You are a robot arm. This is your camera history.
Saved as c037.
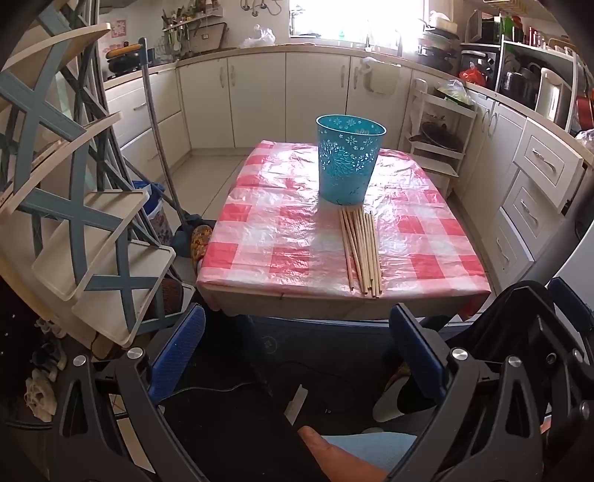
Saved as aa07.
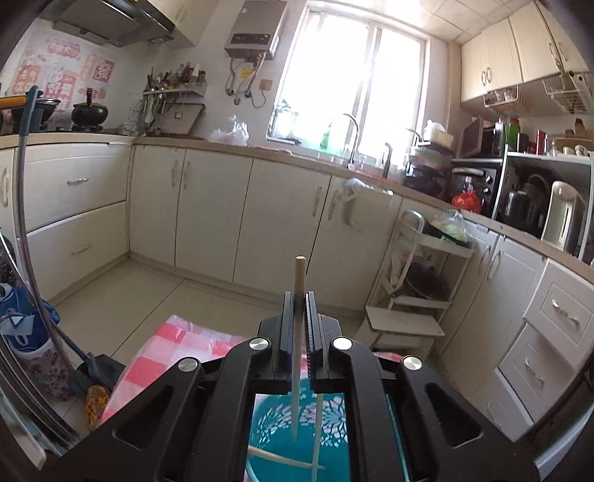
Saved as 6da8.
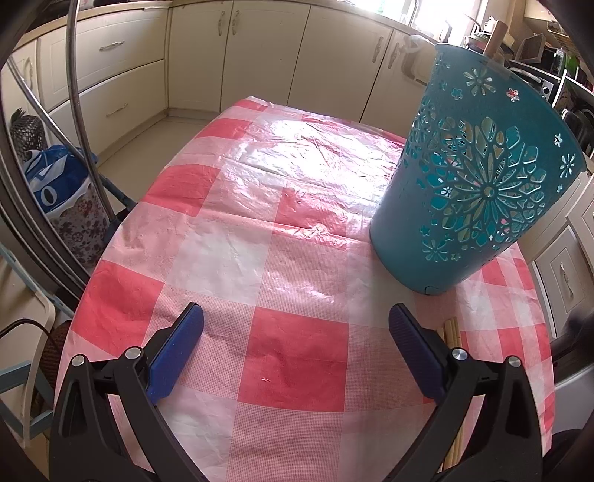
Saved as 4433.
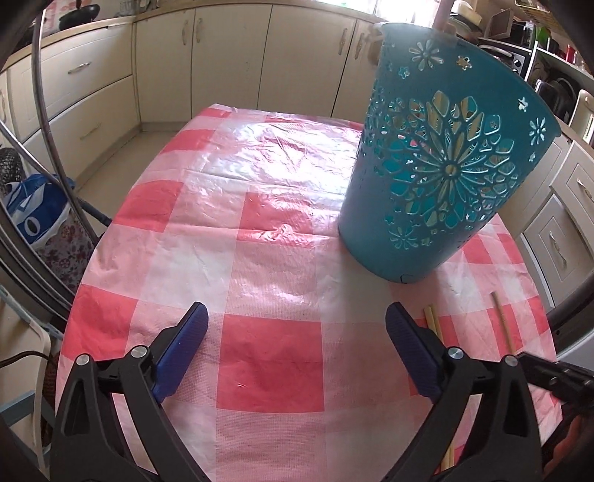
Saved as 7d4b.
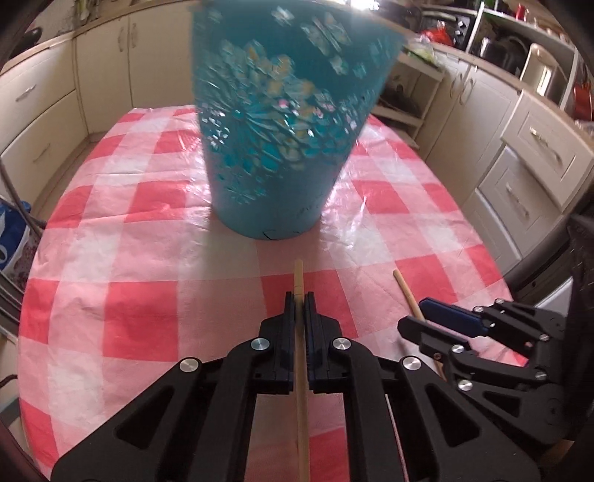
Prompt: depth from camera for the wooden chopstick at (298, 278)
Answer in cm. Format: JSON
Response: {"value_cm": 15.1}

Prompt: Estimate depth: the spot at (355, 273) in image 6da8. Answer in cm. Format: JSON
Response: {"value_cm": 15.7}

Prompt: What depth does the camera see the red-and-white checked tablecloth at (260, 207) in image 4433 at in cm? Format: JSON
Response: {"value_cm": 18.5}

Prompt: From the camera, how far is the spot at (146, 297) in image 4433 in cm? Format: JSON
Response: {"value_cm": 11.6}

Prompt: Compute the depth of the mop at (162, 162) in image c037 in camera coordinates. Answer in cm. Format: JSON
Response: {"value_cm": 58.4}

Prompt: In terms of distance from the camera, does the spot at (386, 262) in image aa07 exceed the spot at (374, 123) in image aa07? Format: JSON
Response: {"value": false}

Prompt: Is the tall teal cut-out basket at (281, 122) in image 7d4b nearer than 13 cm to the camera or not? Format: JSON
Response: {"value": true}

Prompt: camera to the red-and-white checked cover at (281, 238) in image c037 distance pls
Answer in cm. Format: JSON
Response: {"value_cm": 38.2}

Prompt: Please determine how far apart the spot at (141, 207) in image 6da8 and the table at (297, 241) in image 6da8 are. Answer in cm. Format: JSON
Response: {"value_cm": 12.5}

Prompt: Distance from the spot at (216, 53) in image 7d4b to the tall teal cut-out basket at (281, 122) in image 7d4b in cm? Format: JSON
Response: {"value_cm": 4.6}

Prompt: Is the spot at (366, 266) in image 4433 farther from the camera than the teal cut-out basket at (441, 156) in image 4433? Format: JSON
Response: {"value": true}

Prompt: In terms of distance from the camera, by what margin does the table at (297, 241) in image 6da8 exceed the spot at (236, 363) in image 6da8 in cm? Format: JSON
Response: {"value_cm": 6.0}

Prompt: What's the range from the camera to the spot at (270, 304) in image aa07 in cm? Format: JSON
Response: {"value_cm": 122.3}

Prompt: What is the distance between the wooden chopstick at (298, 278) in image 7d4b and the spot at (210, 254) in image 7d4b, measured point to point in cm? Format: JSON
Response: {"value_cm": 6.5}

